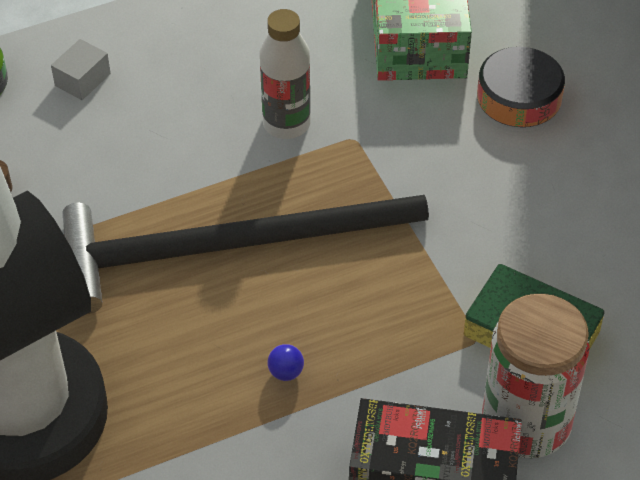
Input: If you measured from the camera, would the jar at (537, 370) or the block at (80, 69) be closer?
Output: jar
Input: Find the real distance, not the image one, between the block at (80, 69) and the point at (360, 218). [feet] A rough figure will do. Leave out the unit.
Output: 1
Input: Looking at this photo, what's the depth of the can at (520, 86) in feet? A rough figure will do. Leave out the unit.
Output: 5
